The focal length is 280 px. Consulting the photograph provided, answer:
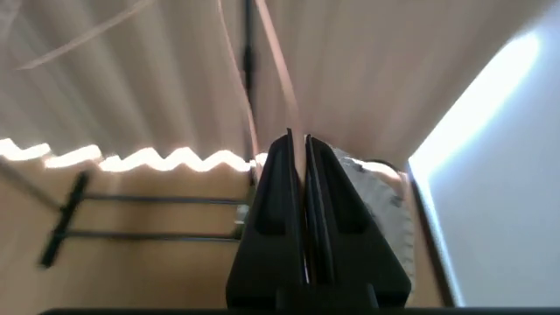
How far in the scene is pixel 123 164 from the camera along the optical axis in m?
1.198

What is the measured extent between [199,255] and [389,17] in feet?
3.284

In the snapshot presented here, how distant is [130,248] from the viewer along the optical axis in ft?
3.382

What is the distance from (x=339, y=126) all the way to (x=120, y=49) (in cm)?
81.6

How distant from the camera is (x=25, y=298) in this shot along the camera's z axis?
0.915 meters

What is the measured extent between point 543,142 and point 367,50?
20.64 inches

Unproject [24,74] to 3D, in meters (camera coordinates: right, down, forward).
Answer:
(-0.759, -0.248, 0.843)

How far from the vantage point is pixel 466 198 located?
918 mm

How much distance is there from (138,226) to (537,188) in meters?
1.253

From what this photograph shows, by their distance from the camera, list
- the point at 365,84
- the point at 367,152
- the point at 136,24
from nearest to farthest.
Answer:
the point at 136,24 < the point at 365,84 < the point at 367,152

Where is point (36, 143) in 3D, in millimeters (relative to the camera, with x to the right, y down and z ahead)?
(-933, -56, 1089)

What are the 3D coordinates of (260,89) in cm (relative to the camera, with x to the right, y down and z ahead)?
(-6.0, -23.9, 100.5)

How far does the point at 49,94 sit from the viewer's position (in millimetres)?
914

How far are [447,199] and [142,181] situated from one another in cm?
118.0

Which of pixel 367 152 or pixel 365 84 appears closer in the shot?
pixel 365 84

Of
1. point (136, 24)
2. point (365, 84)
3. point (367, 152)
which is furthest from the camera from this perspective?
point (367, 152)

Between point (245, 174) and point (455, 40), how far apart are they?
880mm

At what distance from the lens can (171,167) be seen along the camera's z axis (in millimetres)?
1219

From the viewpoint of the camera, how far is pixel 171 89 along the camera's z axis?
38.16 inches

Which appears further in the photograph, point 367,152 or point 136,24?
point 367,152

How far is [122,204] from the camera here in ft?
3.643

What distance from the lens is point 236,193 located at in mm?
1178
